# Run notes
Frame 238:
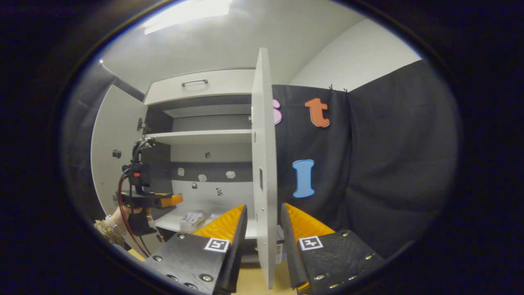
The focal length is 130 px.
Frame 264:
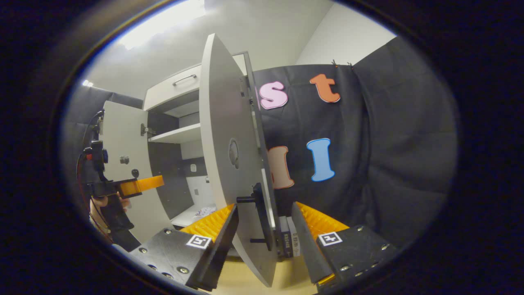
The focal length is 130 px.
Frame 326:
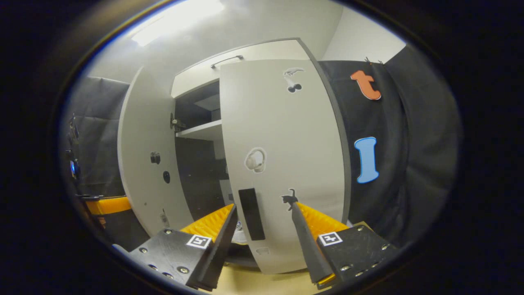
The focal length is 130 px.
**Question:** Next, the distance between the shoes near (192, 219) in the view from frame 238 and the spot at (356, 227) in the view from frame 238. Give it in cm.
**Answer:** 101.4

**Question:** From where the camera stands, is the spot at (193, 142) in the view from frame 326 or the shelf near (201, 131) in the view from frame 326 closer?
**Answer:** shelf near (201, 131) in the view from frame 326

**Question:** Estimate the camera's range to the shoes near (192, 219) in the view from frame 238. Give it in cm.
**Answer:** 45.2

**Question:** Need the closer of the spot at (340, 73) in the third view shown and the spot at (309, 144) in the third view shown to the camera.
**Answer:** spot at (309, 144) in the third view shown

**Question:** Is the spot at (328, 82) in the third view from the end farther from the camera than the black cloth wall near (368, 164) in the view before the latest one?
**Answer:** yes

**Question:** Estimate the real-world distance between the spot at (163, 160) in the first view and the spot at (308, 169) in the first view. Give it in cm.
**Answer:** 89.3

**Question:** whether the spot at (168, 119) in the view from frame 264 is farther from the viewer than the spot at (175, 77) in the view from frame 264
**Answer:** yes

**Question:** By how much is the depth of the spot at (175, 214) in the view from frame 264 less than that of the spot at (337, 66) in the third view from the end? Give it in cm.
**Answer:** 50.2

